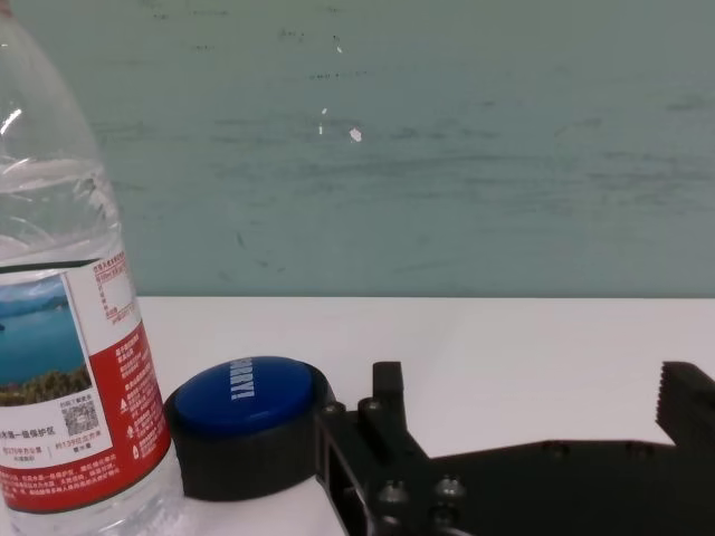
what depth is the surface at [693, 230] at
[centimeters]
~44.5 centimeters
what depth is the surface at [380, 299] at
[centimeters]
~51.3 centimeters
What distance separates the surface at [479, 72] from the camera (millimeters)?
~449 millimeters
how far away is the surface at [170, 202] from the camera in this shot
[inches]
~21.5 inches
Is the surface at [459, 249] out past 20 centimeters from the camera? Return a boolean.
true
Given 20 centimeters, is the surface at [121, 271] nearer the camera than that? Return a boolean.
false
